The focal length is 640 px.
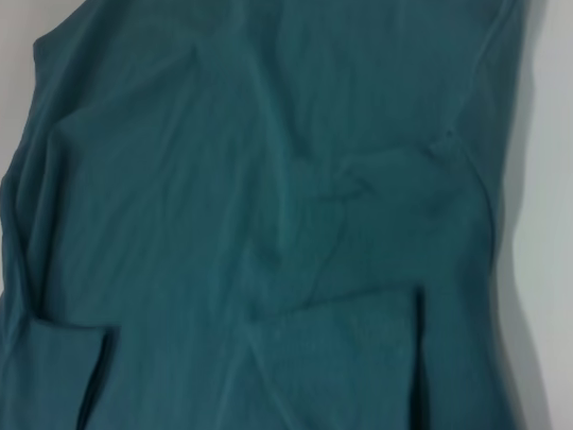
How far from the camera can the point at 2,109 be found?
0.744 metres

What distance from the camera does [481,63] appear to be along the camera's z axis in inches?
11.51

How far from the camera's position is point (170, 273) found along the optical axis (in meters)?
0.372

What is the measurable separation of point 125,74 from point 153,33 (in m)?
0.043

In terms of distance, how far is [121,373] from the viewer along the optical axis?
0.357m

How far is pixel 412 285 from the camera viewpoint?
0.840ft

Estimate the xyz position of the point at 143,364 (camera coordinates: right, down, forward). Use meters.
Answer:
(-0.077, 0.081, 0.348)

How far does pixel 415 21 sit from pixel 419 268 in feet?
0.475

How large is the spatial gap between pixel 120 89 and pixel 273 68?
18.8 centimetres

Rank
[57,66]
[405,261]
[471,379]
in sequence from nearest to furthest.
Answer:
[471,379], [405,261], [57,66]

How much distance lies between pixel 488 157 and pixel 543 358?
0.085 m

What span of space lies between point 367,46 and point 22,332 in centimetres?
29.0

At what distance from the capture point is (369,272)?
0.272m

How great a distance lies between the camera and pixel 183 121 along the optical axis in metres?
0.450

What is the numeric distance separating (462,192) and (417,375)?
0.076m

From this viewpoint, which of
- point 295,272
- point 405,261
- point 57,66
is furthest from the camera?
point 57,66

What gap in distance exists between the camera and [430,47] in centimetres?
31.9

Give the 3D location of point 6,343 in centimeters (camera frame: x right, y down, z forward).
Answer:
(-18.7, 8.6, 43.1)

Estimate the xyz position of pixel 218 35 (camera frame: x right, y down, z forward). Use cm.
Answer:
(-5.0, -13.1, 47.3)

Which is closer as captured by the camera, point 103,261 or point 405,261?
point 405,261

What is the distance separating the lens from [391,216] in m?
0.280

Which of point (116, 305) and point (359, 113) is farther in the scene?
point (116, 305)

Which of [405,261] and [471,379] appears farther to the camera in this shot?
[405,261]
